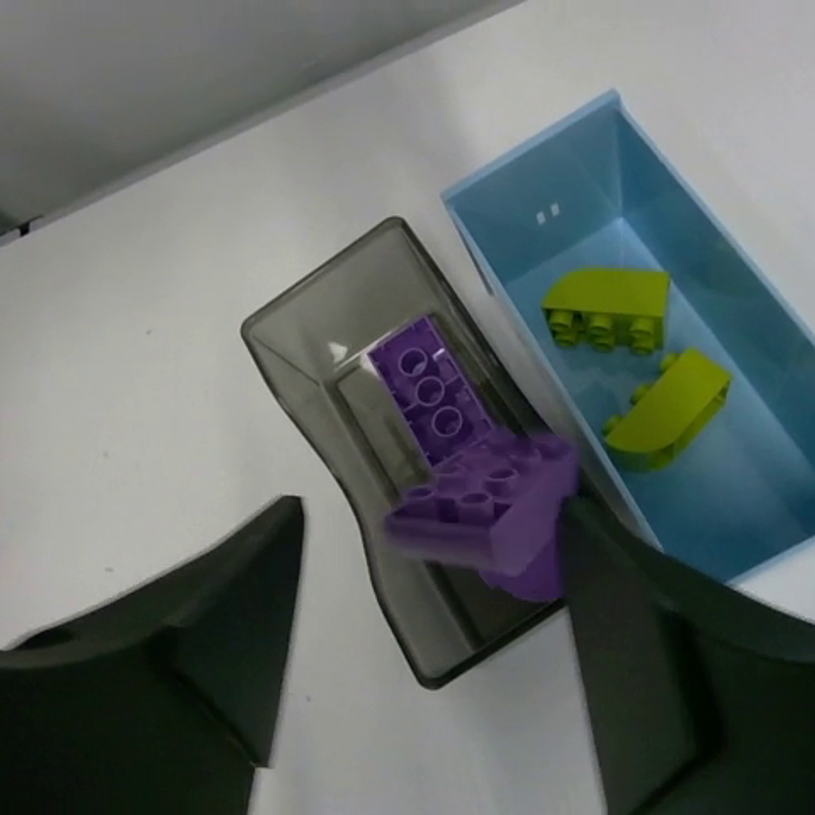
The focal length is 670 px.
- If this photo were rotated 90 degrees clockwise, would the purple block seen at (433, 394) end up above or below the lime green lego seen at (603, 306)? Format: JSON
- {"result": "above"}
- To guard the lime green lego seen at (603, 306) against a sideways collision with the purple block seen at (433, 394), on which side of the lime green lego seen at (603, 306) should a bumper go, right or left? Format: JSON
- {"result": "left"}
